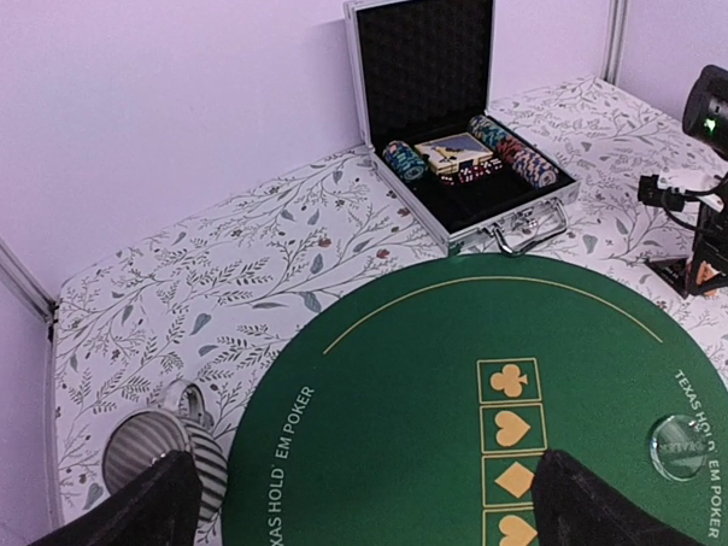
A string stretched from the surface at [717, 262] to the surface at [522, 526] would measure 299 mm.
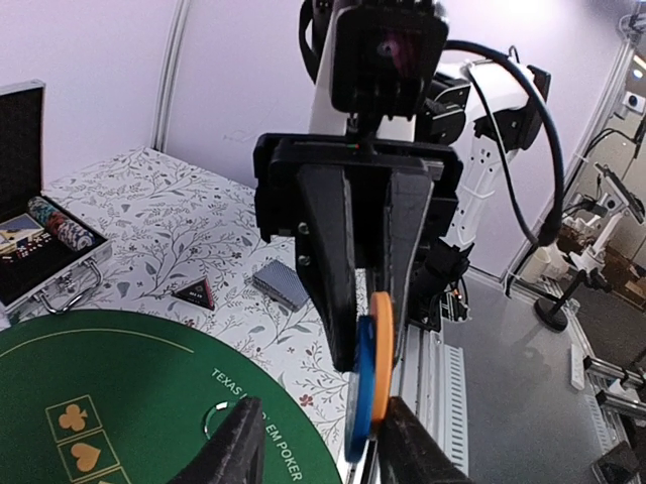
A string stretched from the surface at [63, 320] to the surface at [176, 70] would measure 718 mm.
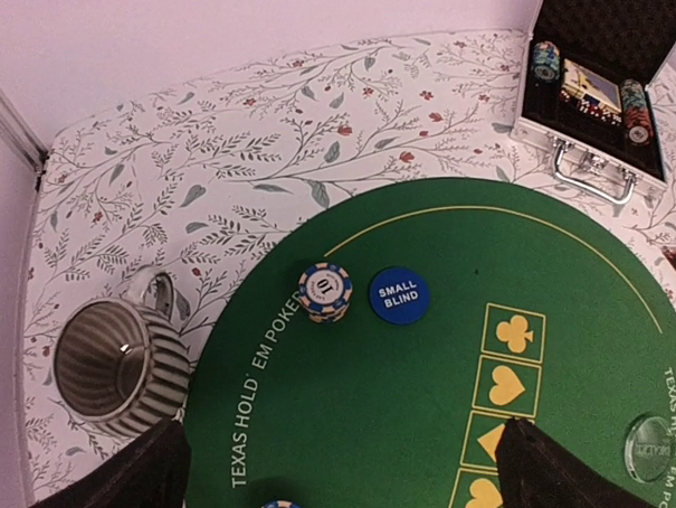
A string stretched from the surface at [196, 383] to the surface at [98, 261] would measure 169 mm.
